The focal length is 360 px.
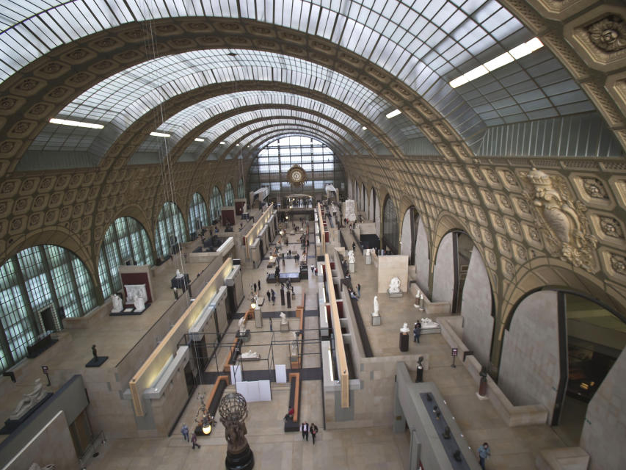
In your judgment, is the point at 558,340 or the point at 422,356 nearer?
the point at 558,340

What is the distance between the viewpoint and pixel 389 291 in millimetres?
22024

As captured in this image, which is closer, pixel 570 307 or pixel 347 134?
pixel 570 307

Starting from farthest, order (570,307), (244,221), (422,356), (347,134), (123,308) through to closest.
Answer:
(244,221) > (347,134) > (123,308) > (570,307) > (422,356)

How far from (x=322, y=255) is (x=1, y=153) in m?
26.4

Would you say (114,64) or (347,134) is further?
(347,134)

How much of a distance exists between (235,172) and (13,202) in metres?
46.5

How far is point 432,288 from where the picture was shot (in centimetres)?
2393

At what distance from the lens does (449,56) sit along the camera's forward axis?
1128 centimetres

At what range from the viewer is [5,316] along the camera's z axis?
61.0ft

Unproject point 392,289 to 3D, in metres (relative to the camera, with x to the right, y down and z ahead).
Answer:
(4.94, 3.39, 21.94)

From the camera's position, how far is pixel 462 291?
20036 mm

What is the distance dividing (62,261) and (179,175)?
18154 millimetres

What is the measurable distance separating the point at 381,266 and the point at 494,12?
15473mm

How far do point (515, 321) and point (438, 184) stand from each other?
323 inches

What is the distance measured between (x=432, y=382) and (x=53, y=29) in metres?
18.9

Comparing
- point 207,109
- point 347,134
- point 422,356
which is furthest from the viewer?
point 347,134

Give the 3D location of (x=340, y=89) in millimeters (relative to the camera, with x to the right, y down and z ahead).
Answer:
(1877, -9577, 23520)

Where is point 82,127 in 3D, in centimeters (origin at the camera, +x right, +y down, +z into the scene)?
(-1325, -620, 2116)

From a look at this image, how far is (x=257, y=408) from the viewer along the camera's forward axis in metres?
17.9

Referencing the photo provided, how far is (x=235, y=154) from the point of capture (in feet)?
189

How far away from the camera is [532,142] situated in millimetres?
10141

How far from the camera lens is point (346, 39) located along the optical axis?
14057 mm
